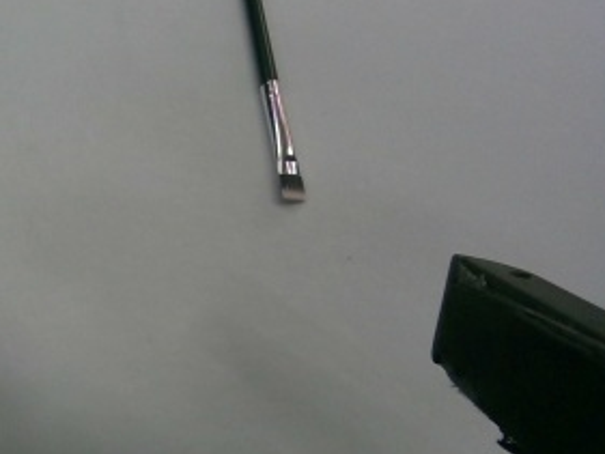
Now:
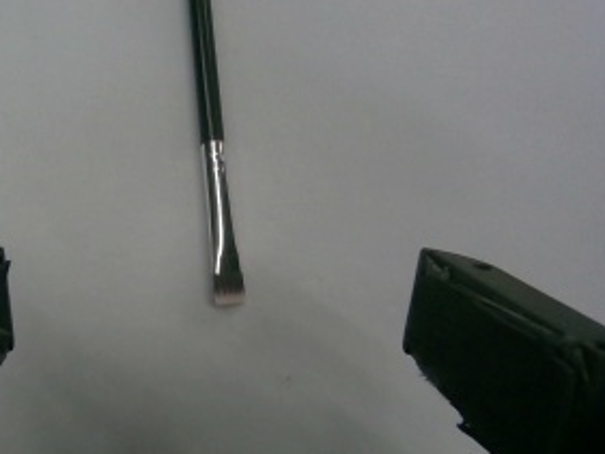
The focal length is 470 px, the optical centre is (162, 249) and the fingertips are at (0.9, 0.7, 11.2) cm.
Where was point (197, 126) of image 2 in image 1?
[255, 73]
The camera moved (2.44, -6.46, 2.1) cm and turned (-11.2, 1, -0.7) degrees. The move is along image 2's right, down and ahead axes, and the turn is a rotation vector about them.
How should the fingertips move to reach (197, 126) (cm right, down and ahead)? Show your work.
Match in image 1: (255, 73)
Lens distortion: small
Without the rotation = (255, 73) rotated by (11.2, -1, 0.7) degrees = (258, -39)
Disparity in y = -39 − 126 = -165 px
Pixels from centre = -39 − 249 = -288 px
Depth = (focal length × move down − pixels from centre × move ahead) / disparity = (470 × (-6.46) − (-288) × 2.1) / (-165) = (-3036.2 − (-604.8)) / (-165) = -2431.4 / (-165) = 14.7 cm
Right of the camera = (x − centre x) × depth / focal length = (197 − 162) × 14.7 / 470 = 1.1 cm
Down from the camera = (y − centre y) × depth / focal length = (126 − 249) × 14.7 / 470 = -3.8 cm
Offset = (right, down, depth) − fingertips = (1.1, -3.8, 14.7) − (0.9, 0.7, 11.2) = (0.2, -4.5, 3.5) cm
Between the fingers? no
